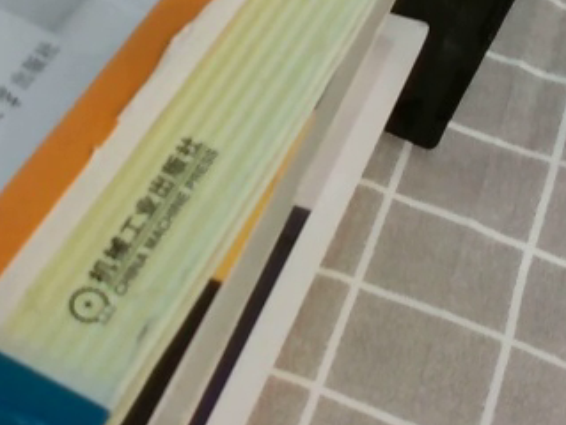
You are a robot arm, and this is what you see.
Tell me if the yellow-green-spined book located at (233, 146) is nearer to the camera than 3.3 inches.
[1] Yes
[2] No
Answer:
2
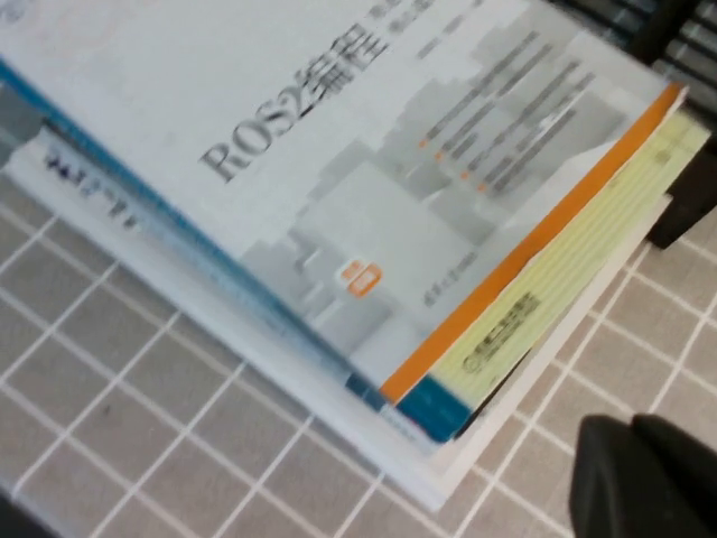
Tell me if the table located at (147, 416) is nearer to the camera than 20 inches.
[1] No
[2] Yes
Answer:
2
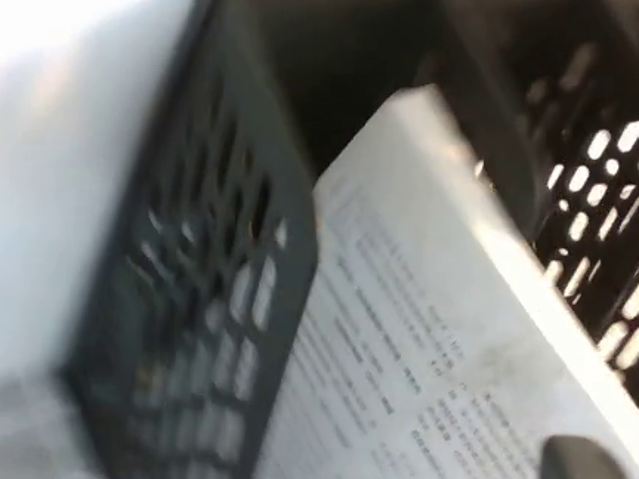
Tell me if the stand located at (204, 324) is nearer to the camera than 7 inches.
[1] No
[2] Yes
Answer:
1
